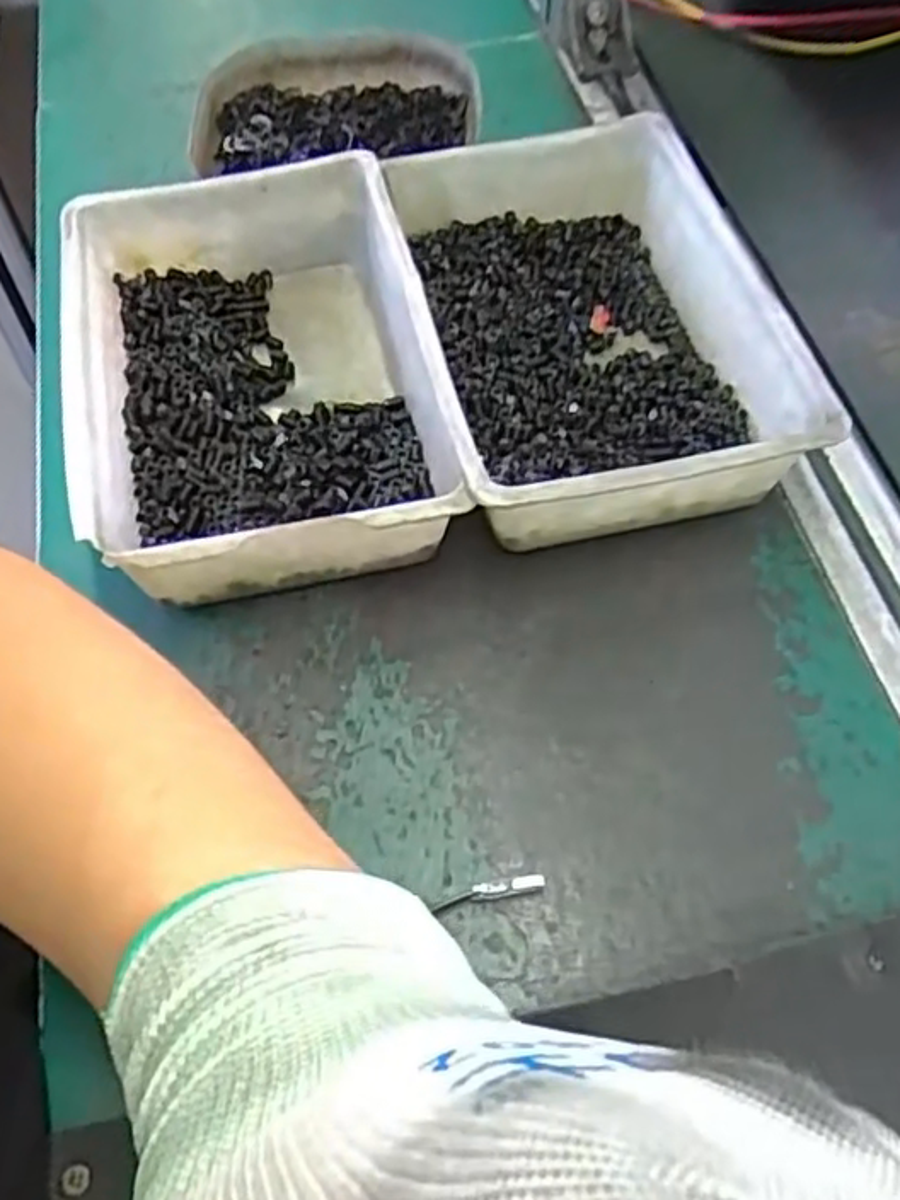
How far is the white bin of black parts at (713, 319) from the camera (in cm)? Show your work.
Opposite edges: (571, 130), (677, 520)
True size ≈ 17.3 cm
Size in pixels = √((677 − 571)² + (520 − 130)²) = 404 px
Focal length ≈ 960 px
Depth = focal length × true size ÷ size in pixels = 960 × 17.3 ÷ 404 = 41.1 cm
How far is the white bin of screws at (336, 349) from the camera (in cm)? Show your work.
Opposite edges: (214, 180), (288, 589)
True size ≈ 17.3 cm
Size in pixels = √((288 − 214)² + (589 − 180)²) = 416 px
Depth = focal length × true size ÷ size in pixels = 960 × 17.3 ÷ 416 = 39.9 cm
